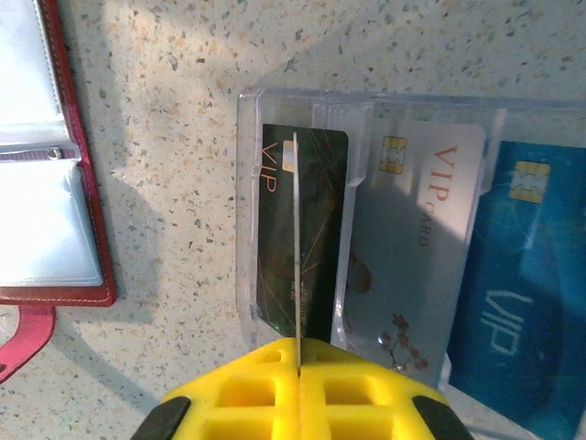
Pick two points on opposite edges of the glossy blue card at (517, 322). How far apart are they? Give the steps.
Real span ≈ 8.6 cm
Endpoints: (517, 142), (517, 422)
Apparent span = 422 − 142 = 280 px
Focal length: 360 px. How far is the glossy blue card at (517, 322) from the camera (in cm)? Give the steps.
Distance from the camera = focal length × real span ÷ apparent span = 360 × 8.6 ÷ 280 = 11.1 cm
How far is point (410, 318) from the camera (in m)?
0.117
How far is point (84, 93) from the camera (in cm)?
15.9
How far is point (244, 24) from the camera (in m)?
0.143
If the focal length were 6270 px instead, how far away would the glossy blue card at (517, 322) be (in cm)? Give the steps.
Distance from the camera = focal length × real span ÷ apparent span = 6270 × 8.6 ÷ 280 = 192.6 cm
